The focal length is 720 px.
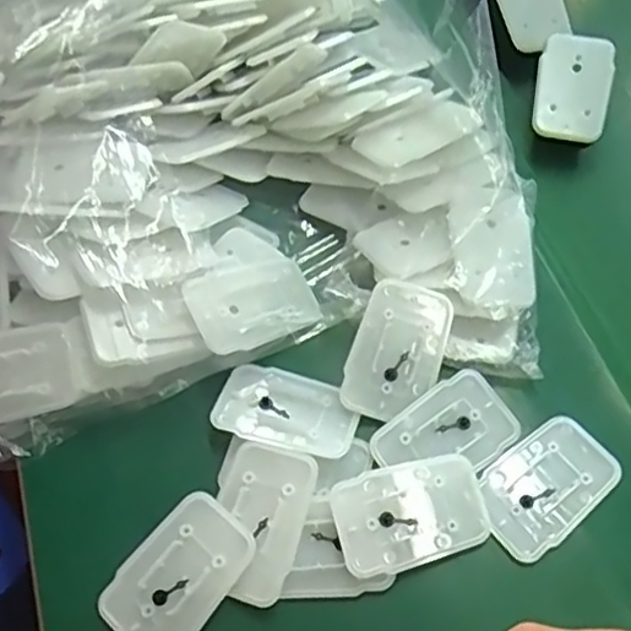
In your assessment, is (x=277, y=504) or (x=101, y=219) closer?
(x=277, y=504)

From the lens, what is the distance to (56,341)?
354mm

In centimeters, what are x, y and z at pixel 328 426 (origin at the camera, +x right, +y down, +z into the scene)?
(0.7, 5.4, 34.8)

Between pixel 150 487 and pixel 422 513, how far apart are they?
13.2 cm

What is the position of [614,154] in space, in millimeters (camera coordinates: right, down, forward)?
(184, -99, 441)

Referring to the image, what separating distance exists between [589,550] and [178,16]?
346mm

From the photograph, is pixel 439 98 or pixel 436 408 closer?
pixel 436 408

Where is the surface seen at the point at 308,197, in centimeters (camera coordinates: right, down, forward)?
(-0.4, -6.8, 41.8)

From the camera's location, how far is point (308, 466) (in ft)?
1.078

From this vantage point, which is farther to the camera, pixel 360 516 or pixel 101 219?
pixel 101 219

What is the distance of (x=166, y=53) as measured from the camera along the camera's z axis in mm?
401

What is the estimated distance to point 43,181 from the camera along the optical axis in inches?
14.42

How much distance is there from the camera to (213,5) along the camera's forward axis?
1.350 ft

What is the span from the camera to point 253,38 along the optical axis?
0.419 meters

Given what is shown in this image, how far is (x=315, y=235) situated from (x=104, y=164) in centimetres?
11.9

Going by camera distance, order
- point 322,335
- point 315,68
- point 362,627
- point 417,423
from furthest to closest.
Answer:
point 315,68 → point 322,335 → point 417,423 → point 362,627

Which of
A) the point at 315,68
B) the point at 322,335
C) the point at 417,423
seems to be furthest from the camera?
the point at 315,68

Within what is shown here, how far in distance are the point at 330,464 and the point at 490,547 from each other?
0.082 meters

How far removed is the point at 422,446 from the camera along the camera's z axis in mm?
342

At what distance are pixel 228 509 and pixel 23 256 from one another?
0.506 ft

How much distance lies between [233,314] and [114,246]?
6.7cm

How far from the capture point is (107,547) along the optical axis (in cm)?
34.2

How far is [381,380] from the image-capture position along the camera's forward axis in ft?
1.156
